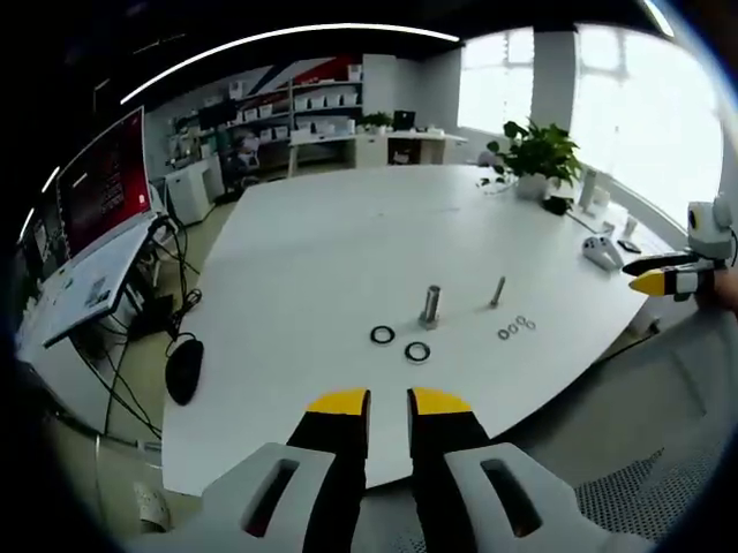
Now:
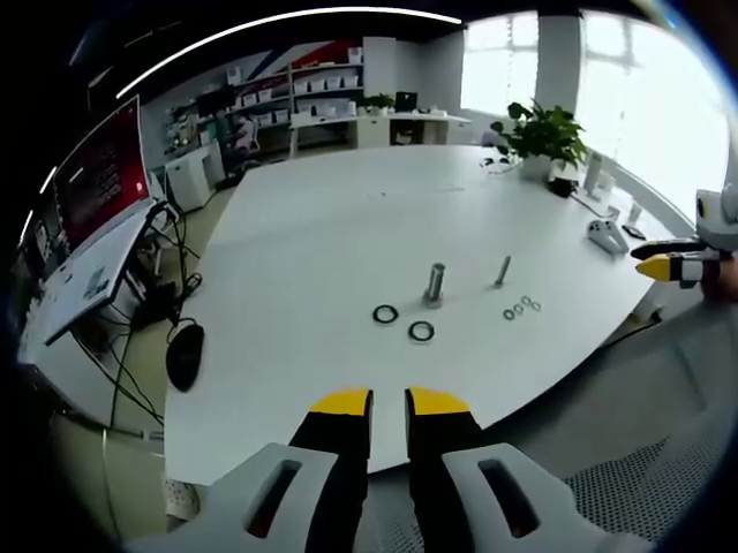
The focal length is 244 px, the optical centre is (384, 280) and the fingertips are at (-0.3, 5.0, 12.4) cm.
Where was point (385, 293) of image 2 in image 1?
[381, 314]
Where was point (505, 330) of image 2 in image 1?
[500, 349]
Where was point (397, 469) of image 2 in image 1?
[397, 483]
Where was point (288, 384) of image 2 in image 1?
[286, 400]
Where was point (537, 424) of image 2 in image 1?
[534, 439]
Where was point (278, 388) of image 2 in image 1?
[276, 404]
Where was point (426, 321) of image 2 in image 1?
[422, 342]
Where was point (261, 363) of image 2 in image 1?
[259, 379]
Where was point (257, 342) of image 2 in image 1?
[256, 359]
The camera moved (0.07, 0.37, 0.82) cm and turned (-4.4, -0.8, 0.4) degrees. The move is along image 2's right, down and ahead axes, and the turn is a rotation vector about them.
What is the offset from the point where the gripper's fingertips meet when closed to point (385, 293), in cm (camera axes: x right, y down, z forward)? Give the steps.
Same point in image 1: (381, 314)
Lens distortion: small
With the camera's turn undone = (381, 314) rotated by (4.4, 0.8, -0.4) degrees = (385, 295)
Disparity in y = 295 - 293 = 2 px, too small to triangulate
Estimated depth ≈ 37.6 cm
Right of the camera = (x - centre x) · depth / focal length = (385 - 384) · 37.6 / 244 = 0.2 cm
Down from the camera = (y - centre y) · depth / focal length = (293 - 280) · 37.6 / 244 = 2.0 cm
From the fingertips = (right, down, depth) - fingertips = (0.2, 2.0, 37.6) - (-0.3, 5.0, 12.4) = (0.5, -3.0, 25.2) cm
Between the fingers? no
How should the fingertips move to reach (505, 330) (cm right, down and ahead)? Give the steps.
Same point in image 1: (500, 349)
Lens distortion: too large to triangulate
Estimated depth ≈ 31.8 cm
Right of the camera ≈ 17.6 cm
Down from the camera ≈ 7.1 cm
From the fingertips = (right, down, depth) - fingertips = (17.6, 7.1, 31.8) - (-0.3, 5.0, 12.4) = (17.9, 2.1, 19.4) cm
Between the fingers? no
